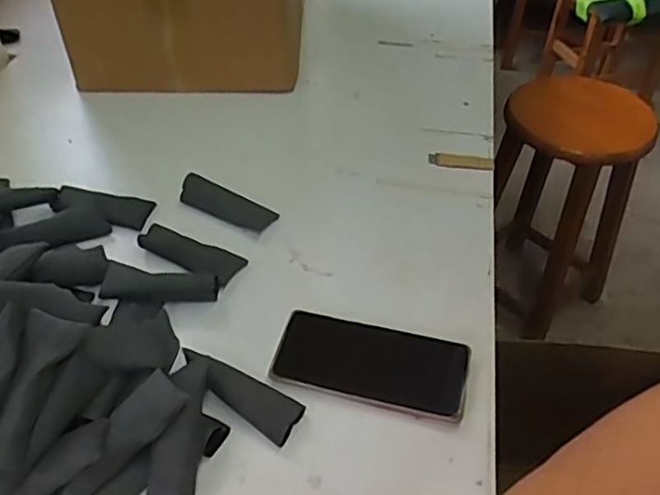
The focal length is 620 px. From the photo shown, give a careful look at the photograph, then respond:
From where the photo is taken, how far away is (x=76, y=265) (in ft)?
1.96

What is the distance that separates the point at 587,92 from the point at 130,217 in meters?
0.90

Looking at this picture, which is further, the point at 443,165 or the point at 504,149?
the point at 504,149

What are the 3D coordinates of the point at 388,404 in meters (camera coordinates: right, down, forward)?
(0.047, 0.128, 0.506)

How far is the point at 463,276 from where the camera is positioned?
62.7cm

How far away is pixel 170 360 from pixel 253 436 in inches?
3.53

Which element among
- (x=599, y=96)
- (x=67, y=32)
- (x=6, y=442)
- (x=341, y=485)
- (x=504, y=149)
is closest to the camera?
(x=6, y=442)

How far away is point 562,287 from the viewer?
154.0 cm

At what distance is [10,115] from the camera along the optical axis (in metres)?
0.85

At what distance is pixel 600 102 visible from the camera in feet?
3.79

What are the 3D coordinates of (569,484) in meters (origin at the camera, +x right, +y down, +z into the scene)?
(0.116, 0.115, 0.301)

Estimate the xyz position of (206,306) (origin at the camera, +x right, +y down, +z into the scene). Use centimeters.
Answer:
(-11.7, 5.6, 58.8)

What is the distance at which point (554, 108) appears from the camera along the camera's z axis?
1165mm

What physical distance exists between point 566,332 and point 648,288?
0.867 feet

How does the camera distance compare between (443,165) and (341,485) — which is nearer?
(341,485)

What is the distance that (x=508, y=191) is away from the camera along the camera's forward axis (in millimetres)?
1465

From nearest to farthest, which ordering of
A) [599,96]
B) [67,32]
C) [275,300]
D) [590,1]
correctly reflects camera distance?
[275,300], [67,32], [599,96], [590,1]

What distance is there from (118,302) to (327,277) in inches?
7.67

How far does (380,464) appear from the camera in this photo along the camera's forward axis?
1.575 feet

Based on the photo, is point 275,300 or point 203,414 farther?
point 275,300

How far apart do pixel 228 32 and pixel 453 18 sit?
20.46 inches

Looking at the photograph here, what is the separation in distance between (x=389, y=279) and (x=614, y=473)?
1.105 feet

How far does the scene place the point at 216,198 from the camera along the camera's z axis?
675 mm
